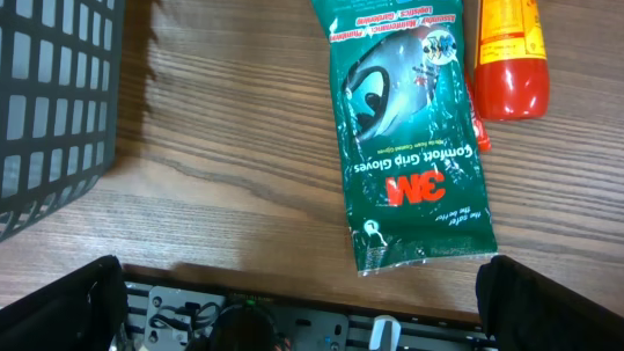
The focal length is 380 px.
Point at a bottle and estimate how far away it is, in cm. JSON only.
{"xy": [511, 71], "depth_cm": 32.3}
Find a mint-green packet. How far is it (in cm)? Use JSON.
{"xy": [388, 8], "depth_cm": 34.0}
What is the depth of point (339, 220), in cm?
38.8
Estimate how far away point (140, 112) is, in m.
0.384
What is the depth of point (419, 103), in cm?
35.5
